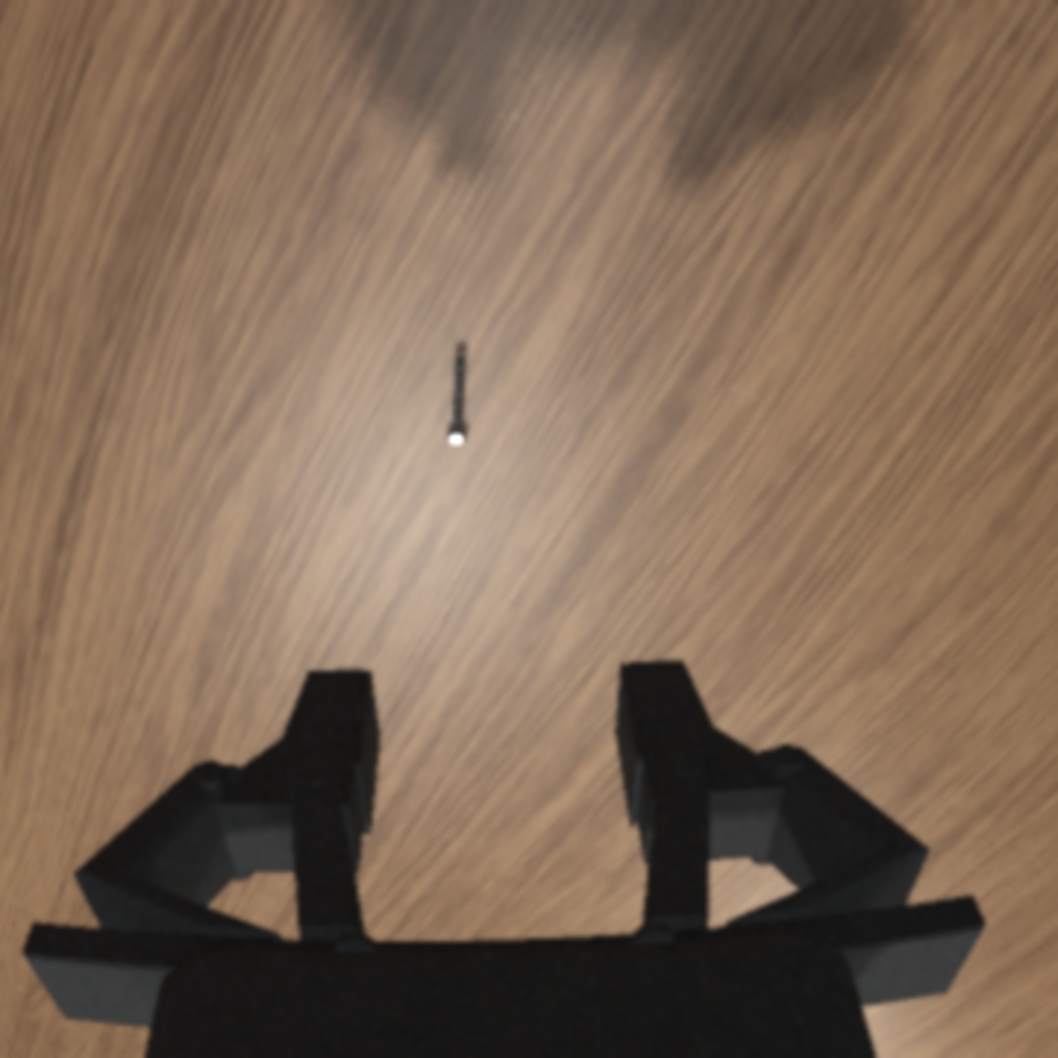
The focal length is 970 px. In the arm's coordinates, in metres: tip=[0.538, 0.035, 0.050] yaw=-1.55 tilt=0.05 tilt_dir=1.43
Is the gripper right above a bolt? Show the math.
Bolt: at (459, 401)
Spot straight below the gripper: (510, 412)
Error right in the picture ~ -0.013 m
Error up in the picture ~ 0.005 m
Picture right, in the arm's axes = (cos(yaw), sin(yaw)) = (cos(-1.55), sin(-1.55)) = (0.021, -1.000)
Picture up, in the arm's axes = (-sin(yaw), cos(yaw)) = (1.000, 0.021)
Move = error right * picture right + error up * picture up = -0.013 * (0.021, -1.000) + 0.005 * (1.000, 0.021) = (0.005, 0.013) m
New position = tip + move = (0.538, 0.035) + (0.005, 0.013) = (0.543, 0.048) m
Distance to move = sqrt(0.005**2 + 0.013**2) = 0.014 m
Lined up (within 0.02 m)? 0.014 < 0.02, so yes
